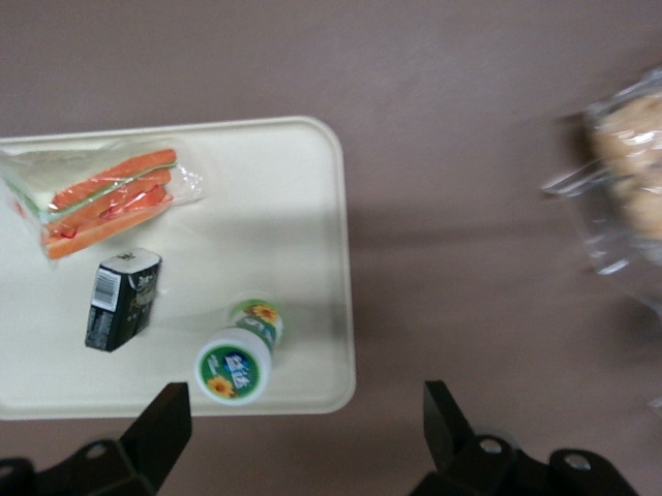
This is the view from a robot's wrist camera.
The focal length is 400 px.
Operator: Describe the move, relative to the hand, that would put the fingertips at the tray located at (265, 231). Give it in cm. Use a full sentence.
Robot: The move that takes the tool tip to the tray located at (265, 231), in its own frame, is 5.1cm to the left, 4.3cm up and 19.3cm forward.
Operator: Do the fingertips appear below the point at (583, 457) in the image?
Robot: No.
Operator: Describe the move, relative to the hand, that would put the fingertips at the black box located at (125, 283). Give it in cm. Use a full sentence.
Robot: The move that takes the tool tip to the black box located at (125, 283), in its own frame, is 15.1cm to the left, 0.7cm up and 14.9cm forward.
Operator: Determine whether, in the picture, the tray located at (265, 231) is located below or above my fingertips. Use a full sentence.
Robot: The tray located at (265, 231) appears above the fingertips in the picture.
